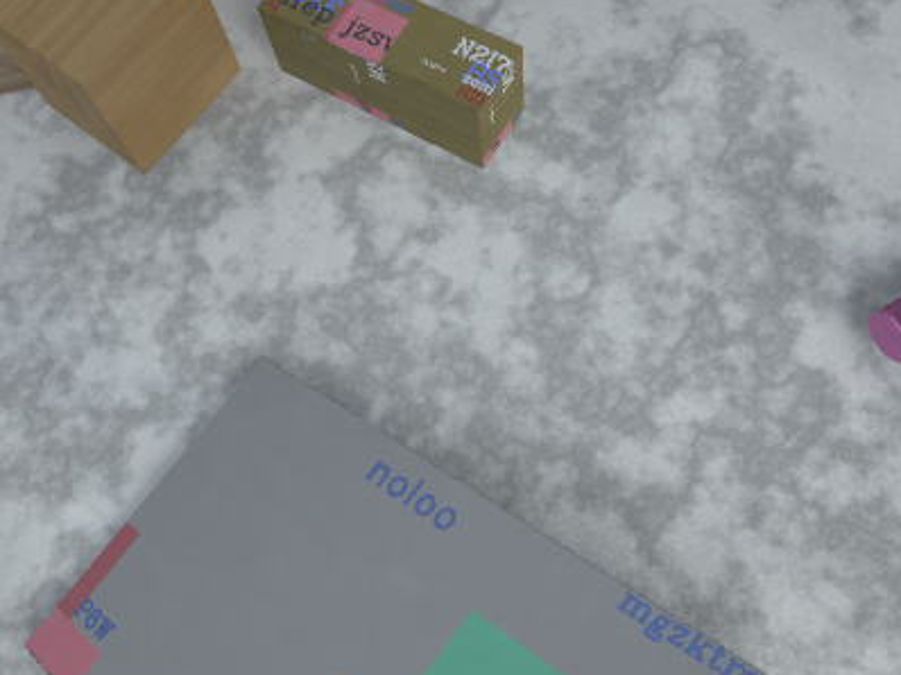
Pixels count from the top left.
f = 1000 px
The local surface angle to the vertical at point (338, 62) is 0 degrees.
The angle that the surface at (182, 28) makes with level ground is 90 degrees.
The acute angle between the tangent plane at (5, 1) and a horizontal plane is 0 degrees.
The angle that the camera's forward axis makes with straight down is 23 degrees.
